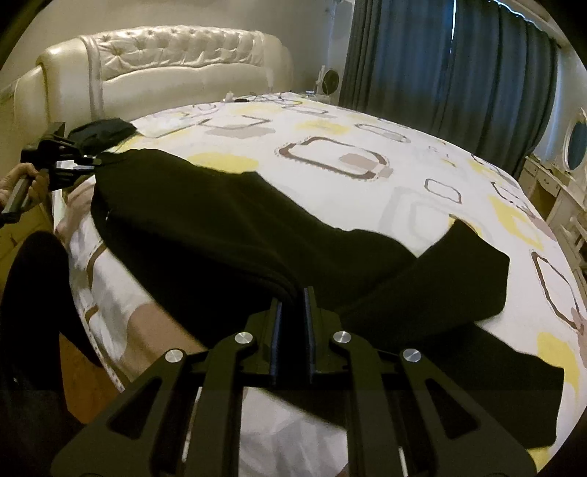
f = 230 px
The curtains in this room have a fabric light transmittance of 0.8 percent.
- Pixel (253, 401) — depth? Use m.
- 0.132 meters
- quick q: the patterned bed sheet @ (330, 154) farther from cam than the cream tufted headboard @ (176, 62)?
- nope
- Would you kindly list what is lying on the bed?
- A patterned sheet and black cloth items
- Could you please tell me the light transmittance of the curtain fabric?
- 0.8 percent
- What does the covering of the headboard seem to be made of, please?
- It seems to be made of leather or imitation leather.
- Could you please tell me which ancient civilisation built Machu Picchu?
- The Inca
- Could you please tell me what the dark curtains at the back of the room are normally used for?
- They are normally used to cover a window, blocking light and giving privacy.
